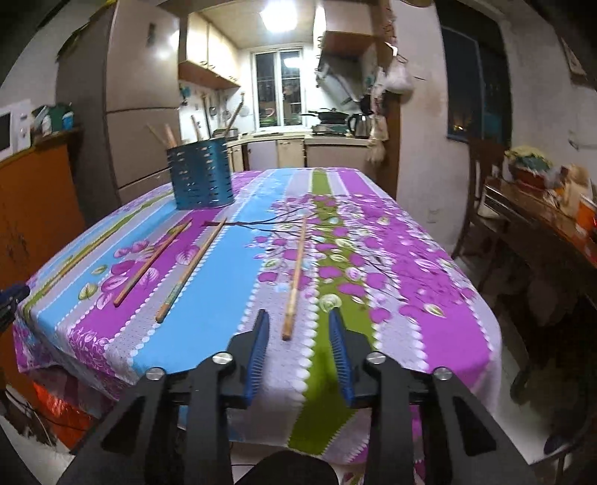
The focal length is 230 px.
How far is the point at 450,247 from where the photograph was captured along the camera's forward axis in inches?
61.23

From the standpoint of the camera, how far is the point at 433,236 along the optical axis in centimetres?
151.4

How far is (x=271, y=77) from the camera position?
2.753m

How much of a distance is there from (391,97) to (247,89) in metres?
2.637

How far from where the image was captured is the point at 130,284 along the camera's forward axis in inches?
8.56

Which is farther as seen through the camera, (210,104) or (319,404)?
(210,104)

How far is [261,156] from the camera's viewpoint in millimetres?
2884

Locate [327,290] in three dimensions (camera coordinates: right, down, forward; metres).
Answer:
(0.027, 0.032, 0.204)

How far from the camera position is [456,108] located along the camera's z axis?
1.045 meters

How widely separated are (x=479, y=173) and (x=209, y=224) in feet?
5.787

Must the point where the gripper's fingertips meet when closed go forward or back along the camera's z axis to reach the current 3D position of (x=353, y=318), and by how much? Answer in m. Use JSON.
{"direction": "forward", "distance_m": 0.044}

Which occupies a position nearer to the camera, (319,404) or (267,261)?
(319,404)

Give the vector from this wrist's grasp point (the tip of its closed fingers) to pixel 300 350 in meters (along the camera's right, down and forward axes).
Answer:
(0.001, 0.030, 0.021)

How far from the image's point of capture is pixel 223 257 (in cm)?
26.6

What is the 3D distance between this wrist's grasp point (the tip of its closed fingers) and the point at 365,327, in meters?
0.064

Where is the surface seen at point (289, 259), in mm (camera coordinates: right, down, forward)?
(-8, 6, 254)

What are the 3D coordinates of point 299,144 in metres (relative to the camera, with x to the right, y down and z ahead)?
(0.021, -1.434, 2.768)

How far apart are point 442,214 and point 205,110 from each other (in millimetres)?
3023

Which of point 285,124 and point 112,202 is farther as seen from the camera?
point 285,124

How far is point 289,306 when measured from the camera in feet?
0.616

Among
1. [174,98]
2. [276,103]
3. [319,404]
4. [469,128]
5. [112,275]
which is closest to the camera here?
[319,404]

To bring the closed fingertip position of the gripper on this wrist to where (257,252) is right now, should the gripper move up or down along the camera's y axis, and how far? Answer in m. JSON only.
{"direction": "up", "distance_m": 0.039}

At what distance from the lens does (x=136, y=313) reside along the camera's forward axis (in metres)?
0.182

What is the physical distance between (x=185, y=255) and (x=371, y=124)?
167.1cm

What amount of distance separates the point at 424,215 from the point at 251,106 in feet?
9.644

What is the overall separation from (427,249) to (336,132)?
201.3 centimetres

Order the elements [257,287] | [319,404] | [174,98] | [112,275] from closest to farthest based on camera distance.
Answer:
[319,404]
[257,287]
[112,275]
[174,98]
